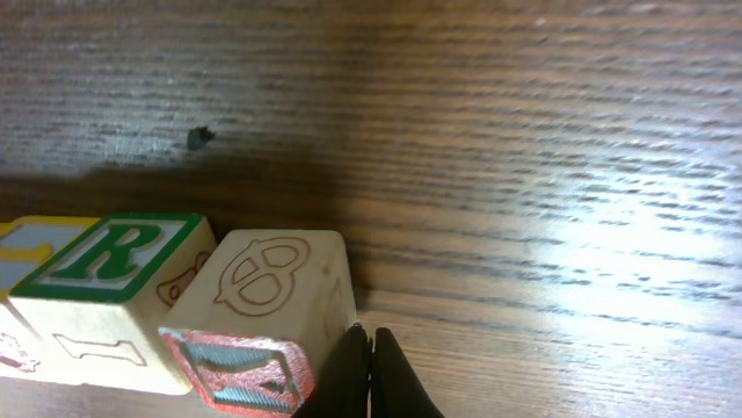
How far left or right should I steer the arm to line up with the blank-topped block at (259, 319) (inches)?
0.8 left
